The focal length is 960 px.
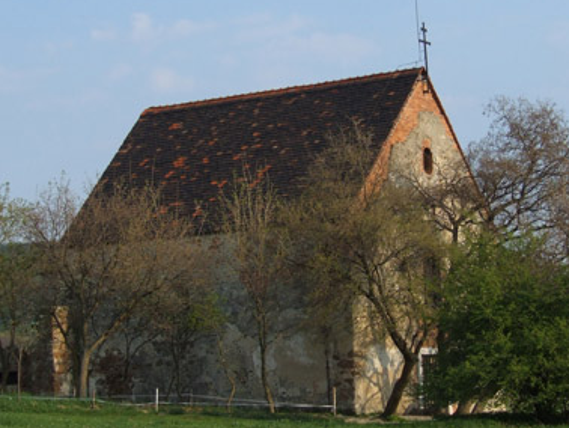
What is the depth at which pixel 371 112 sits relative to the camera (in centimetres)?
2959

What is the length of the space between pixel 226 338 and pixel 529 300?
387 inches

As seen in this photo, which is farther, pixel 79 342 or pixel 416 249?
pixel 79 342

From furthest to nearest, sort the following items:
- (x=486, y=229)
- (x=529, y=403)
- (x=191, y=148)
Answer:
(x=191, y=148)
(x=486, y=229)
(x=529, y=403)

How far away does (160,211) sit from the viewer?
28.7 metres

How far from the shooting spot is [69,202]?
2829 centimetres

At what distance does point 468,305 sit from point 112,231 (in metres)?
10.4

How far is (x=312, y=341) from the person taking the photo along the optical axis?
2709 centimetres

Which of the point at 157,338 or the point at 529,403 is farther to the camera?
the point at 157,338

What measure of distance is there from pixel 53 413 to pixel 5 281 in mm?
7116

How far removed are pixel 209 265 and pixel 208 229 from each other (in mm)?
1478

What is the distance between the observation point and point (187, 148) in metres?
32.6

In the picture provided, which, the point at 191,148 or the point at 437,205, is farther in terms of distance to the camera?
the point at 191,148

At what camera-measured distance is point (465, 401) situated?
75.3ft

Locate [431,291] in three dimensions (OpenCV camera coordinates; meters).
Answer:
(3.67, 1.93, 23.77)

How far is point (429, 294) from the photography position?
24.4 meters

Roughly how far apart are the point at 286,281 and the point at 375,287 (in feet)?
8.21

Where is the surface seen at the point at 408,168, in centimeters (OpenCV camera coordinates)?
(372, -137, 2869)

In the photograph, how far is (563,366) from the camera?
2093 centimetres

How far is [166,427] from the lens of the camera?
64.8 ft

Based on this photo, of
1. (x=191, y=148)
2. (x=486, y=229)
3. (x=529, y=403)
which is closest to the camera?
(x=529, y=403)

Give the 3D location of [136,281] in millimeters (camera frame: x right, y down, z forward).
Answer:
(-4039, 1850, 26688)

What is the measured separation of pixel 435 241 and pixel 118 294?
30.7 feet
